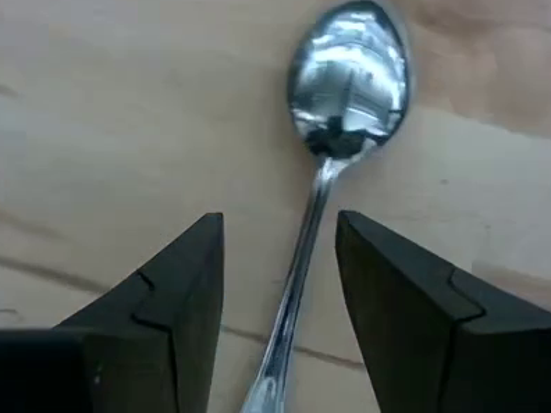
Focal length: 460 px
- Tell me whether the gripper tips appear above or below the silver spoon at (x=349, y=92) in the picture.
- Below
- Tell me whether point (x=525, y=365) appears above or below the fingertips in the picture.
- Below
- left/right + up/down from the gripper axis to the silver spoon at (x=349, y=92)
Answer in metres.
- 0.022 m to the right and 0.025 m up
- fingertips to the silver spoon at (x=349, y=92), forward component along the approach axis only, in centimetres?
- Roughly 4.8 cm
